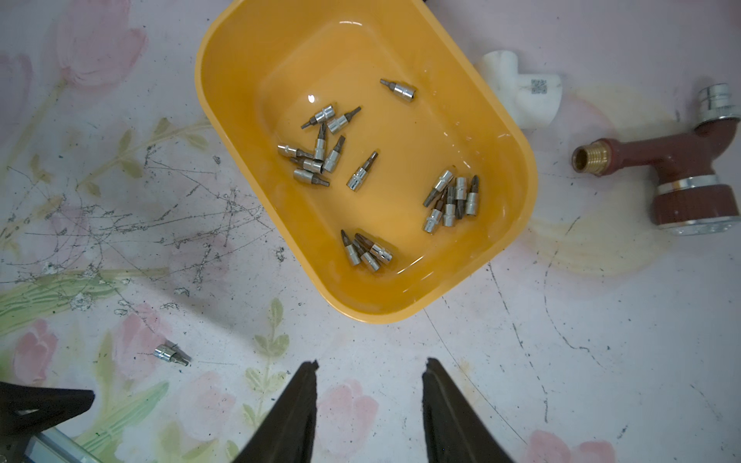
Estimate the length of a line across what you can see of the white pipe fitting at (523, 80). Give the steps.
Actual span ≈ 6.3 cm
Edge pixels: (501, 50), (552, 120)
Apparent span = √((552 - 501)² + (120 - 50)²) = 87 px
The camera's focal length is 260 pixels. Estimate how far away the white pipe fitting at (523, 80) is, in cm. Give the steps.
Distance = focal length · actual span / apparent span = 260 · 6.3 / 87 = 18.8 cm
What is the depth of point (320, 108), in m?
0.24
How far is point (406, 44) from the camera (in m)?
0.21
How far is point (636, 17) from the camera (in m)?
0.22
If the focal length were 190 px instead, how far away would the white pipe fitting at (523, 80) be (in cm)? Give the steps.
Distance = focal length · actual span / apparent span = 190 · 6.3 / 87 = 13.8 cm
